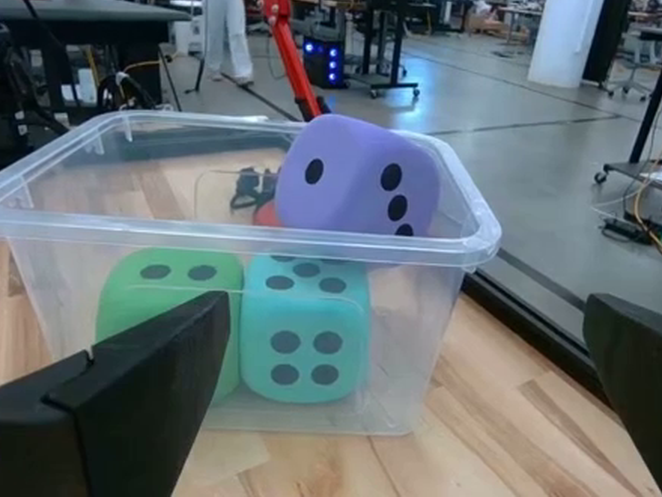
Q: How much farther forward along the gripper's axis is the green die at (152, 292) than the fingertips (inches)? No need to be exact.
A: It's 5 in.
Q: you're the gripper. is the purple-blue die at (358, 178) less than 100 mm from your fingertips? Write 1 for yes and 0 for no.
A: 0
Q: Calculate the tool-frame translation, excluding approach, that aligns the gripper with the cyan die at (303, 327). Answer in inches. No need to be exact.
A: You'd move 2 in left and 3 in down.
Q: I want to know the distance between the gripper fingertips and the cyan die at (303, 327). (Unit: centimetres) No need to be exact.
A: My estimate: 15 cm.
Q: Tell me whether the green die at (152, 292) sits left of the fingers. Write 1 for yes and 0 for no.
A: 1
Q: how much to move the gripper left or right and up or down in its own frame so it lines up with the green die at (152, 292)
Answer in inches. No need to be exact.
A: Go 4 in left and 2 in down.
